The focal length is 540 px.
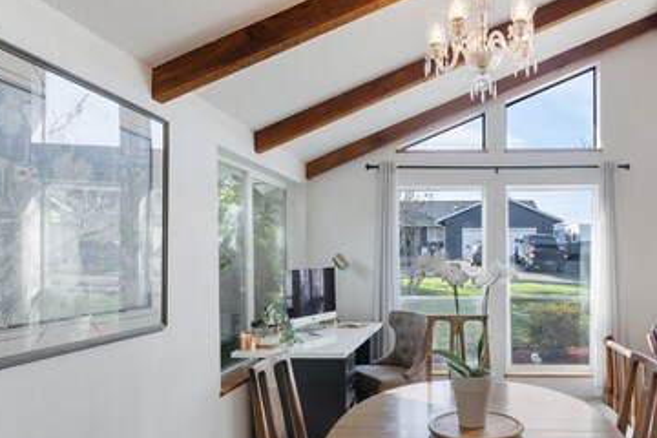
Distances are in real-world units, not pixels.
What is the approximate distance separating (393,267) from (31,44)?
3.52 meters

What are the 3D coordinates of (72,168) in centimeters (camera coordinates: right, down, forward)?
(-92, -17, 224)

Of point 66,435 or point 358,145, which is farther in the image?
point 358,145

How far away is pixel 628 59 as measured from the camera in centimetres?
494

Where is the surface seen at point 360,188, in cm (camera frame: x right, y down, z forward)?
(34, -28, 536)

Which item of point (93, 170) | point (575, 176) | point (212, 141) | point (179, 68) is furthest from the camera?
point (575, 176)

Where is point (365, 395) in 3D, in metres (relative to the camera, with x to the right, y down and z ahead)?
(0.30, 1.37, 4.14)

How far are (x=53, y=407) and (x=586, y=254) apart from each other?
4.48 metres

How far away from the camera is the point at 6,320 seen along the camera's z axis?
191 cm

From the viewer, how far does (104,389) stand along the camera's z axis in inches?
92.9

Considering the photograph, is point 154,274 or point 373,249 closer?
point 154,274

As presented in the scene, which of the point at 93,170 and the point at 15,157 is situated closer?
the point at 15,157

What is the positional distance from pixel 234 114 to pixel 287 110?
0.42m

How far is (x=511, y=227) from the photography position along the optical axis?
200 inches

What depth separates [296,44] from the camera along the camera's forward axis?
2.78 m

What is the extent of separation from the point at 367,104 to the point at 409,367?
2.07 meters

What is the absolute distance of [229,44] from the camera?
2775mm

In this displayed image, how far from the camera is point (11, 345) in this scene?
1.92 metres

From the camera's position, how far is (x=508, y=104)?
5181 mm

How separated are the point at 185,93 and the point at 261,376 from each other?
161cm

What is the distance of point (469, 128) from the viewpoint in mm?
5249

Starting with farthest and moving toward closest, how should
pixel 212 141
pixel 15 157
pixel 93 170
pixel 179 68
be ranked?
pixel 212 141 > pixel 179 68 > pixel 93 170 > pixel 15 157

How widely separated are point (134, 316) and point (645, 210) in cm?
445
